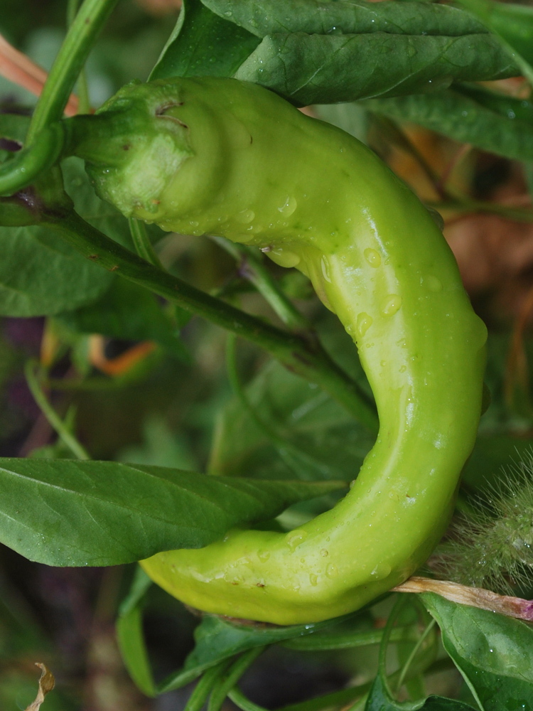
width across the green stalk at (219, 313) (m) = 0.005
the broad green leaf at (371, 65) z distance from camera (m) = 0.231
depth of the green chili pepper (m) = 0.222
the green stalk at (219, 313) depth value (m) = 0.248
